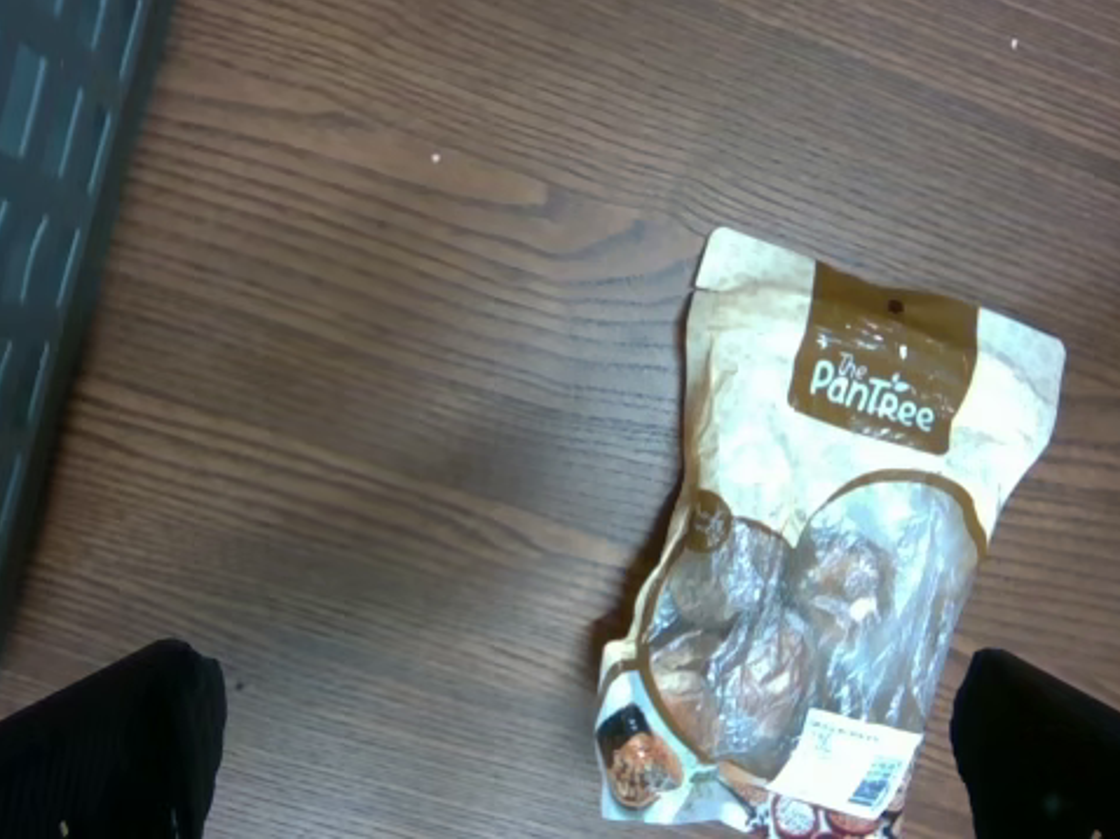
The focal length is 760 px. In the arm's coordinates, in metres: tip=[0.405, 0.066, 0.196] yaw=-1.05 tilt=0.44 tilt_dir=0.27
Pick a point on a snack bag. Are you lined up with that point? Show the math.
Snack bag: at (875, 392)
Going straight down, the gripper lands at: (507, 488)
Gap right in the picture ≈ 0.139 m
Gap up in the picture ≈ 0.039 m
Picture right, in the arm's axes = (cos(yaw), sin(yaw)) = (cos(-1.05), sin(-1.05)) = (0.498, -0.867)
Picture up, in the arm's axes = (-sin(yaw), cos(yaw)) = (0.867, 0.498)
Move = gap right × picture right + gap up × picture up = 0.139 × (0.498, -0.867) + 0.039 × (0.867, 0.498) = (0.103, -0.101) m
Goal = tip + move = (0.405, 0.066) + (0.103, -0.101) = (0.508, -0.035) m
Distance to move = √(0.103² + (-0.101)²) = 0.144 m
Lined up (within 0.02 m)? 0.144 ≥ 0.02, so no
